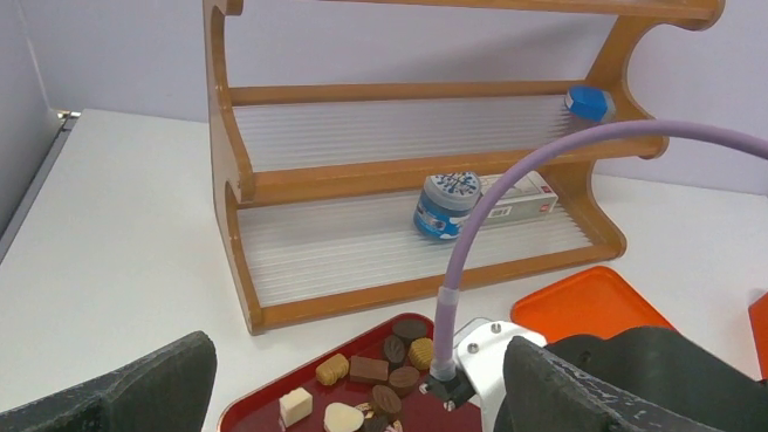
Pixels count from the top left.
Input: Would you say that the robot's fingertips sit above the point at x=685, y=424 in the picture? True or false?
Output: true
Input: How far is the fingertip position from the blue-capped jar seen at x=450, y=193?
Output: around 44.2 centimetres
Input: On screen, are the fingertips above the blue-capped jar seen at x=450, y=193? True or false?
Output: false
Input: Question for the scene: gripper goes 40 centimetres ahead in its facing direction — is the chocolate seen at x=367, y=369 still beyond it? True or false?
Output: false
